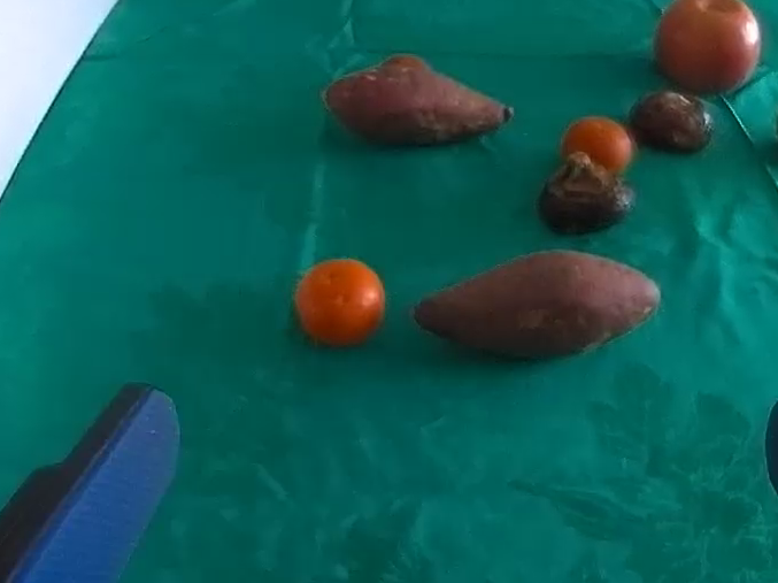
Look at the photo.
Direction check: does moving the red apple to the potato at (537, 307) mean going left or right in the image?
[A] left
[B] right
[A]

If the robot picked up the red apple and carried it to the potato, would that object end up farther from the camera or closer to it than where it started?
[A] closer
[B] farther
[A]

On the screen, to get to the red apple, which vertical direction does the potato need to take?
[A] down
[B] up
[B]

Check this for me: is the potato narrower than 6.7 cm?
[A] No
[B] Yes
[B]

